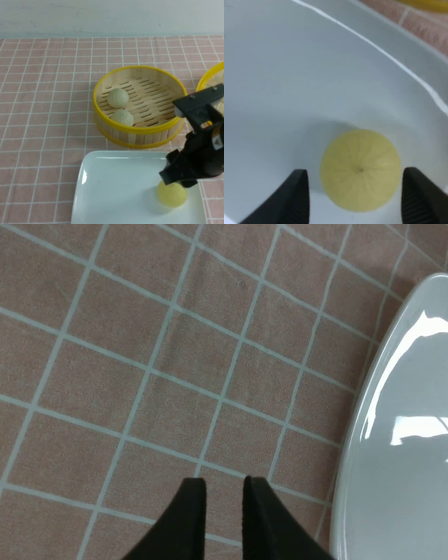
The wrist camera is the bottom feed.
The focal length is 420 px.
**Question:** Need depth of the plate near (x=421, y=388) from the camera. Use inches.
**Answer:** Approximately 12.5 in.

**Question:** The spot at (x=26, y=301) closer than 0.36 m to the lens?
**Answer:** Yes.

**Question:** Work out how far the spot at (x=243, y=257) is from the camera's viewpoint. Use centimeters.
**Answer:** Approximately 26.0 cm.

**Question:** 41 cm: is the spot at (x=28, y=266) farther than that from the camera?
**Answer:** No.

